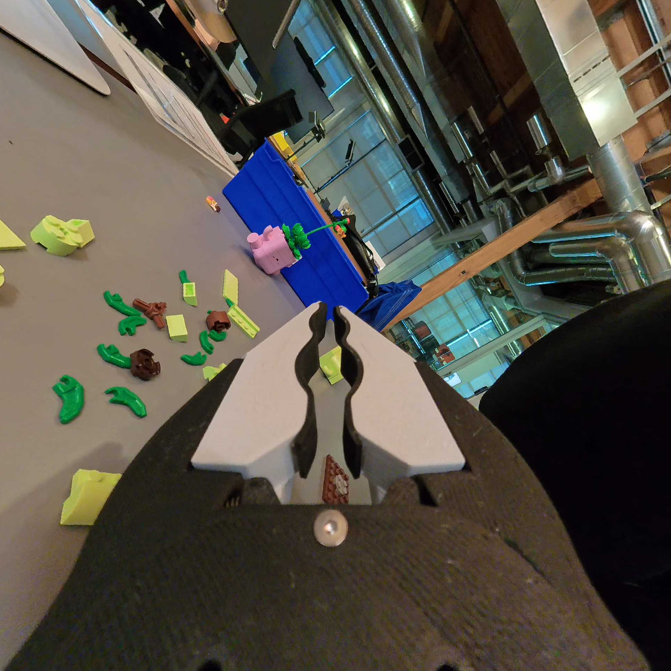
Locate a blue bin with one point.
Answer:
[313, 260]

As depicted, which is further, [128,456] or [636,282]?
[636,282]

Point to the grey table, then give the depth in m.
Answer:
(89, 163), 0.202 m

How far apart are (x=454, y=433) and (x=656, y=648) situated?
0.210m

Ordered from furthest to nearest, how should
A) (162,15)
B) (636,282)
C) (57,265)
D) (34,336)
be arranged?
(636,282)
(162,15)
(57,265)
(34,336)

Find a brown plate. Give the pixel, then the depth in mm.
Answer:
[335,483], 242 mm

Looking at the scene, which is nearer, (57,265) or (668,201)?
(57,265)

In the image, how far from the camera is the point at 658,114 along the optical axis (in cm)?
227.0

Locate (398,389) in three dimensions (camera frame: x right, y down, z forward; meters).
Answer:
(0.019, 0.016, 0.084)

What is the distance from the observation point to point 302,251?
462mm

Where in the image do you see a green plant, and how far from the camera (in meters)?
[297,237], 0.382 meters

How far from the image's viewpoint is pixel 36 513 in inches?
3.41

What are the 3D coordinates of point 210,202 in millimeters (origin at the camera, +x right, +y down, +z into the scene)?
(-160, -171, 364)

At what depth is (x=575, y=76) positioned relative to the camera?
1.931 metres

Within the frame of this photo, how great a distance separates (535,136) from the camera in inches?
96.10

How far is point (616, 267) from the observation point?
2.305m

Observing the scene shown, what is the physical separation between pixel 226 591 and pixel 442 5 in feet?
18.270

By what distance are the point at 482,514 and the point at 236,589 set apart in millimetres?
46

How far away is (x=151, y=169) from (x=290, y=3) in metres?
0.280

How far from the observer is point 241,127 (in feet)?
6.298

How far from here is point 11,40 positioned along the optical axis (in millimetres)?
202
